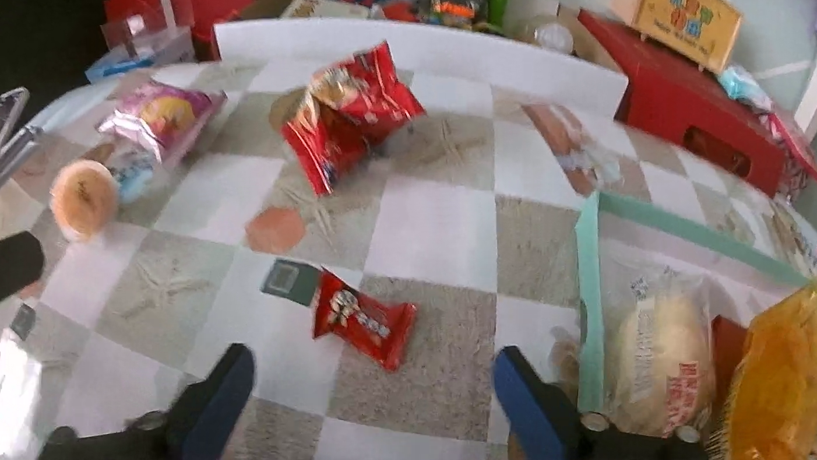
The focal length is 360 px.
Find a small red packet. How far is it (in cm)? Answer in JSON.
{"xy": [379, 329], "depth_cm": 13.0}
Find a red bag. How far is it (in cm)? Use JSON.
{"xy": [327, 144], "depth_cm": 17.2}
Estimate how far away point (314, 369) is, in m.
0.132
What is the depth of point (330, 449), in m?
0.113
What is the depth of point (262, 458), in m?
0.110
